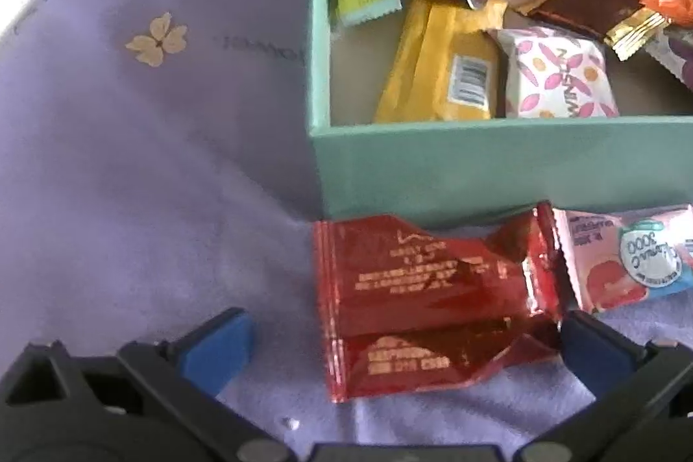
The distance separating the red packet at (418, 311) and the pink packet at (620, 259) is roughly 8 centimeters.
The red packet at (418, 311) is approximately 5 centimeters in width.
In the real world, the longest dimension of the red packet at (418, 311) is about 7 centimeters.
In this image, the depth of the mint-green box is roughly 15 centimeters.
